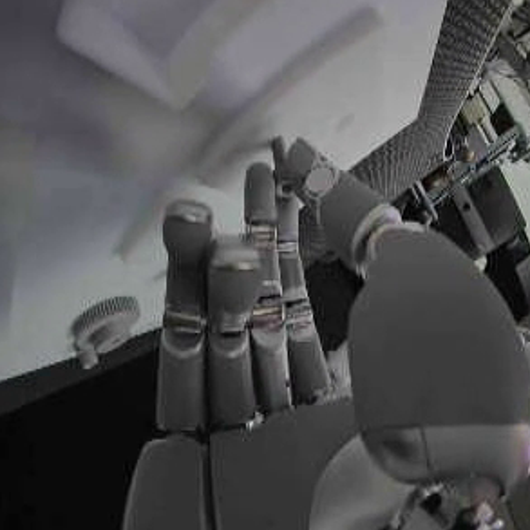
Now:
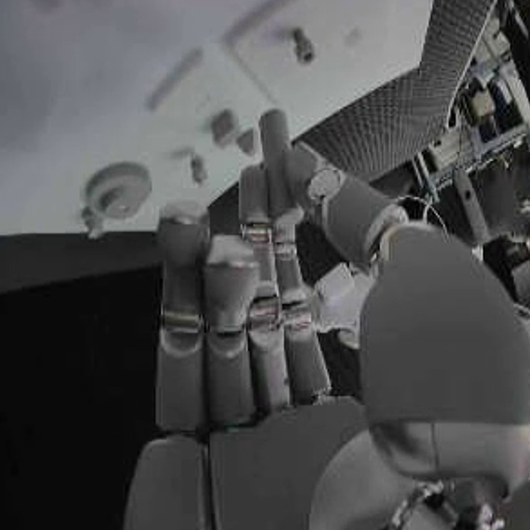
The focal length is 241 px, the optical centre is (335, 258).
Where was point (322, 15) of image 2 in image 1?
[307, 111]
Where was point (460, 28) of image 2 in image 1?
[460, 69]
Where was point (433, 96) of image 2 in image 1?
[430, 134]
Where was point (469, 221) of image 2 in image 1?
[470, 232]
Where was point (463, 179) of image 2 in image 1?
[461, 192]
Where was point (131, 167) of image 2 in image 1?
[119, 301]
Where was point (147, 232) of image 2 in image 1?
[144, 334]
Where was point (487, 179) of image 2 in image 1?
[484, 188]
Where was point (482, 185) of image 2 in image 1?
[480, 195]
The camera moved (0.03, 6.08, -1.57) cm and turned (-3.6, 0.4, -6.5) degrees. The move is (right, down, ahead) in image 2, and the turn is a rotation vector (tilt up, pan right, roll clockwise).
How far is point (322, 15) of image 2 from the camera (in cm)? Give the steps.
Match in image 1: (307, 111)
Lens distortion: too large to triangulate
Estimated depth ≈ 13.5 cm
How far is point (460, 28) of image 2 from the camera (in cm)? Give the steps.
Match in image 1: (460, 69)
Lens distortion: too large to triangulate
Estimated depth ≈ 20.9 cm
